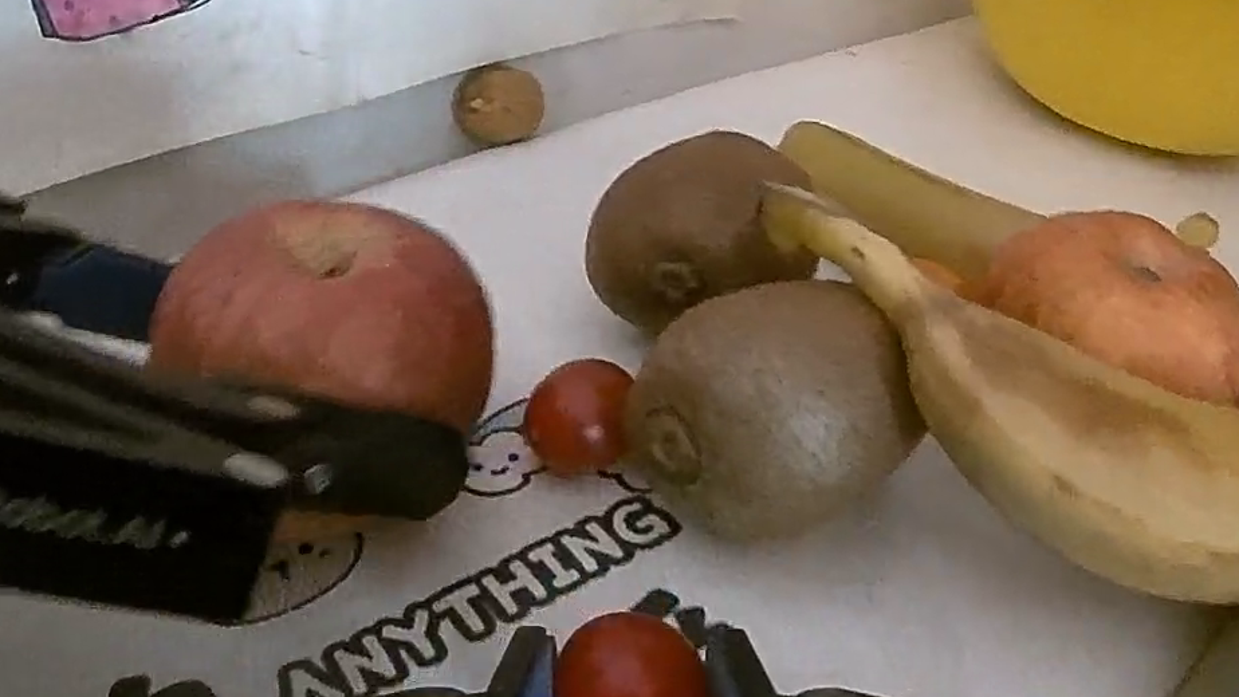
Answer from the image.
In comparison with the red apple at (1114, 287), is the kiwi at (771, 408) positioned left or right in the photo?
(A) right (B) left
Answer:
B
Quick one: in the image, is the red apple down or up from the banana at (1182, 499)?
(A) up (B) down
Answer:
A
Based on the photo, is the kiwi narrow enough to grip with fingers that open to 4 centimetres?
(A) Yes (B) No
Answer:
B
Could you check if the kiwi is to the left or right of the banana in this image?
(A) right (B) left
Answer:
B
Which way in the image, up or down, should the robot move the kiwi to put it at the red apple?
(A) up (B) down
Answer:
A
